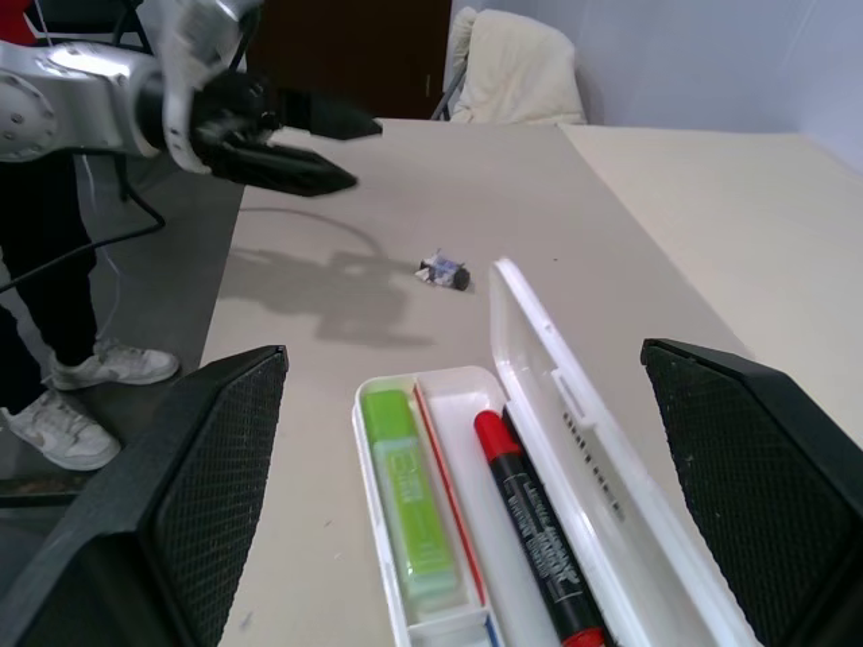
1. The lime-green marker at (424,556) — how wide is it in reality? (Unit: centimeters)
~2.4 cm
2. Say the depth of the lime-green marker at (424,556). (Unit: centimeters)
~24.4 cm
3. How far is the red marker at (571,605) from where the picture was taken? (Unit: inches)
~8.8 in
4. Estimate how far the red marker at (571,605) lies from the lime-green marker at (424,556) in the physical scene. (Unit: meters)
~0.067 m
